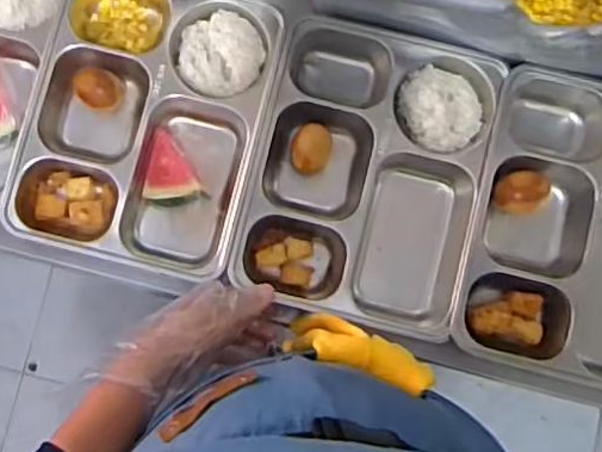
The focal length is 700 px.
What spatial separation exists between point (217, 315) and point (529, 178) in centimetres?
33.3

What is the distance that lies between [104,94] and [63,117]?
0.049 m

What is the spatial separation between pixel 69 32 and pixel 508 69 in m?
0.424

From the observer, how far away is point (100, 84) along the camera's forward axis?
2.205ft

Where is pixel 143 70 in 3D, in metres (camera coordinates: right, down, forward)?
(-0.158, -0.156, 0.693)

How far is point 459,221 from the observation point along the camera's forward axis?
71.5 cm

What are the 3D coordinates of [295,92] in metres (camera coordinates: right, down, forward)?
(-0.006, -0.130, 0.683)

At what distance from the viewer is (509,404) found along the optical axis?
1.612m

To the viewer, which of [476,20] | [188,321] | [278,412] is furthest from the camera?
[476,20]

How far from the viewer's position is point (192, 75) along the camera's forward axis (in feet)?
2.248

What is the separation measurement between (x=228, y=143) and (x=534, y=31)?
29.7 cm

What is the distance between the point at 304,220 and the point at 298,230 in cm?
2.0

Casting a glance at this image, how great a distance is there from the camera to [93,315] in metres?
1.523

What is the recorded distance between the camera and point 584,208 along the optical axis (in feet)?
2.312

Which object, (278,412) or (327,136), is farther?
(327,136)

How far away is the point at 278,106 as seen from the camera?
0.676m

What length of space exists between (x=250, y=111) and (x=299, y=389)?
311 millimetres

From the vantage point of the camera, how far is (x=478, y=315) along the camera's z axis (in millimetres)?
703

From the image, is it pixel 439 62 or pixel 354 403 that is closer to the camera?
pixel 354 403

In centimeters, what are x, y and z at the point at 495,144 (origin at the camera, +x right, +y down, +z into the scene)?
(18.3, -7.7, 68.7)

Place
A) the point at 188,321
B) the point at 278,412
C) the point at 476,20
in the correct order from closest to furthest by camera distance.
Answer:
the point at 278,412 < the point at 188,321 < the point at 476,20

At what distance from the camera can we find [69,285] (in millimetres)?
1499

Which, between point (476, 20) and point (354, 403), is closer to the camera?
point (354, 403)
